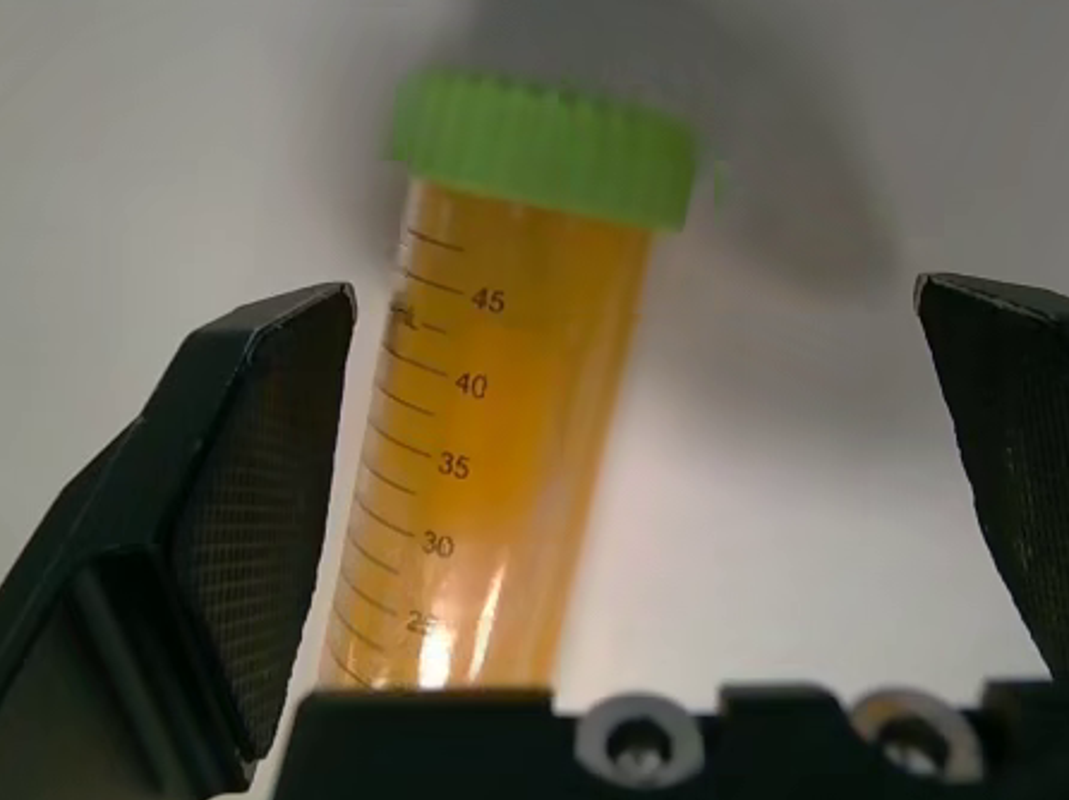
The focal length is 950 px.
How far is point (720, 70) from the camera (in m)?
0.12
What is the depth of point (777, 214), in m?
0.12
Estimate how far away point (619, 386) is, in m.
0.13
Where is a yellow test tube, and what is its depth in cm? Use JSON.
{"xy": [542, 185], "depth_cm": 10.3}
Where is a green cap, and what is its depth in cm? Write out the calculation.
Position in the image: (499, 137)
Edge pixels: (396, 116), (692, 175)
Apparent span = sqrt((692 - 396)^2 + (175 - 116)^2) = 302 px
Physical span: about 3.5 cm
Distance from the camera = focal length * physical span / apparent span = 950 * 3.5 / 302 = 11.0 cm
